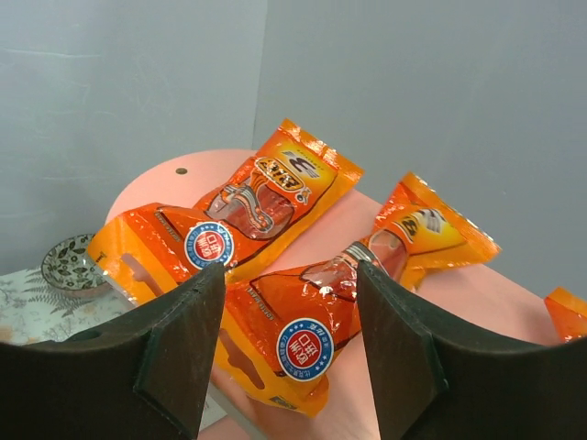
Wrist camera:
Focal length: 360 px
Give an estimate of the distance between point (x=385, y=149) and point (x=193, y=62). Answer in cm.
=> ~33.9cm.
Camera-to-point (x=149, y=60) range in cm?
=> ~53.7cm.
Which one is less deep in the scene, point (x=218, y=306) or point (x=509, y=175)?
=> Point (x=218, y=306).
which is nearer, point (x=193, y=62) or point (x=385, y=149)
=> Point (x=385, y=149).
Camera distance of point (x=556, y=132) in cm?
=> ~32.2cm.
